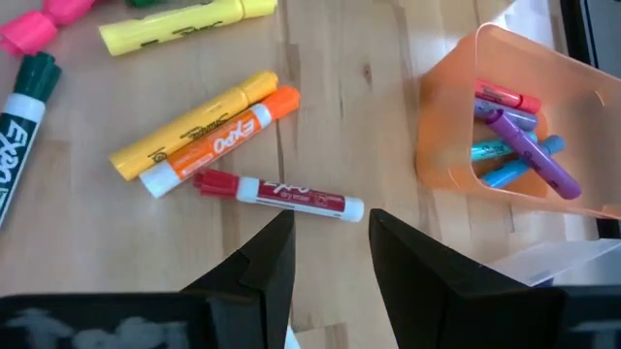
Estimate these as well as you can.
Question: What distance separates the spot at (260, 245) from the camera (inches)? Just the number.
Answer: 3.1

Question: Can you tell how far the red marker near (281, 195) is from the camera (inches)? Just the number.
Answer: 8.5

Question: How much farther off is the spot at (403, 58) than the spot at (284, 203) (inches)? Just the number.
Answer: 2.7

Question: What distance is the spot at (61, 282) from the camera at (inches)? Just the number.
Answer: 7.2

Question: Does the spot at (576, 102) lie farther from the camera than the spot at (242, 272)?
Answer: yes

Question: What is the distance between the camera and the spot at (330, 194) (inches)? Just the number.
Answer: 9.1

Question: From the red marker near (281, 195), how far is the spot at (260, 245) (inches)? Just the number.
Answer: 5.4

